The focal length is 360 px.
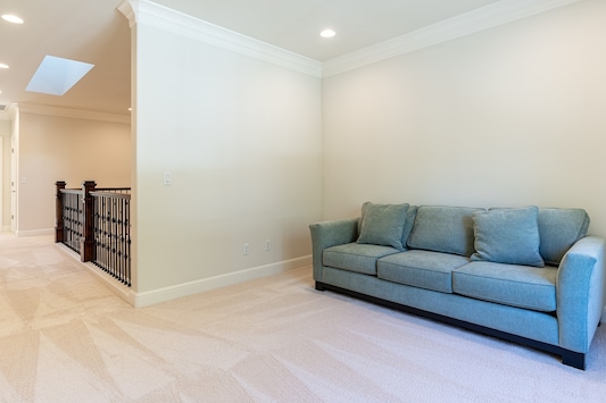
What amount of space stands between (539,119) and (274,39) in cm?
258

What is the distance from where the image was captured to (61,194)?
596 centimetres

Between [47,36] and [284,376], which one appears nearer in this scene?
[284,376]

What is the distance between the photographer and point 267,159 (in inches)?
160

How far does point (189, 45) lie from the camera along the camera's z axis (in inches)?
132

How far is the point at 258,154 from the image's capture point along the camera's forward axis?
398 cm

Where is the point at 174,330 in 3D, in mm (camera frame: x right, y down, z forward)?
(-931, 940, 2535)

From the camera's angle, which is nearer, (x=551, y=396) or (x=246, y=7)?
(x=551, y=396)

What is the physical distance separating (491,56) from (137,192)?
3.31 meters

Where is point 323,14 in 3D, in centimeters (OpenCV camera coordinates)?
(18, -166, 324)

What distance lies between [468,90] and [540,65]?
0.56m

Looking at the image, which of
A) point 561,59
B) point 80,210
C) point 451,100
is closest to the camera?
point 561,59

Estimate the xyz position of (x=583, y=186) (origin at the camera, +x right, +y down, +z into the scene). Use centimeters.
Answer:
(214, -11, 282)

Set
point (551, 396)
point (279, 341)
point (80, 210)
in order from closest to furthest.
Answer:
point (551, 396) < point (279, 341) < point (80, 210)

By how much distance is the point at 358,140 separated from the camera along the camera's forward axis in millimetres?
4280

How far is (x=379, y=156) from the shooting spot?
4.08 meters

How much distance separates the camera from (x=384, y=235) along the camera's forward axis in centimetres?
339

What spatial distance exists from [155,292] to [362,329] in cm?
182

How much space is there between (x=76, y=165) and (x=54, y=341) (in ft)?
20.1

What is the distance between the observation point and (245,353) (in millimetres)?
2204

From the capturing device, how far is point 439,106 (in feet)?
11.9

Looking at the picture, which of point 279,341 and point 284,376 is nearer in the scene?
point 284,376

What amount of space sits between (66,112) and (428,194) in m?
7.17
